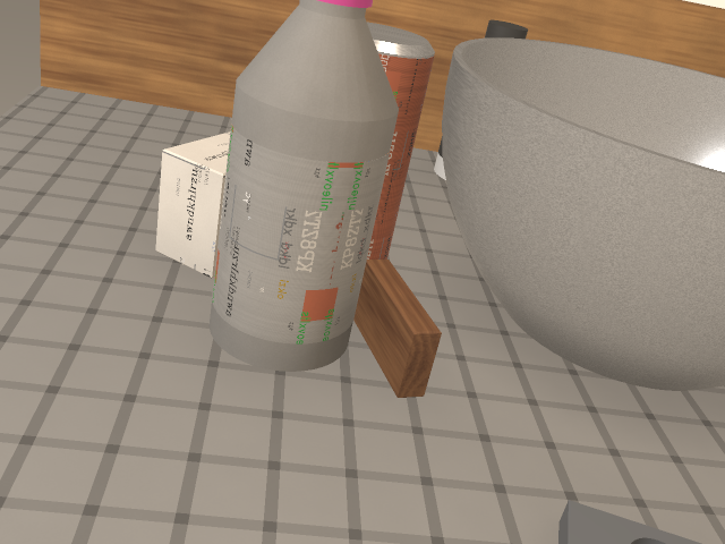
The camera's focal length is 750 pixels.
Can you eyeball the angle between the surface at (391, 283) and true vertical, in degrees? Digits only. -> 89
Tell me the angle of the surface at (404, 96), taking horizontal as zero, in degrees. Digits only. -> 90
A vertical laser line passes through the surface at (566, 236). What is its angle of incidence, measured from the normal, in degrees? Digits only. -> 75
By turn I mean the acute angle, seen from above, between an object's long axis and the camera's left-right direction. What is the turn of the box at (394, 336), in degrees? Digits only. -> 71
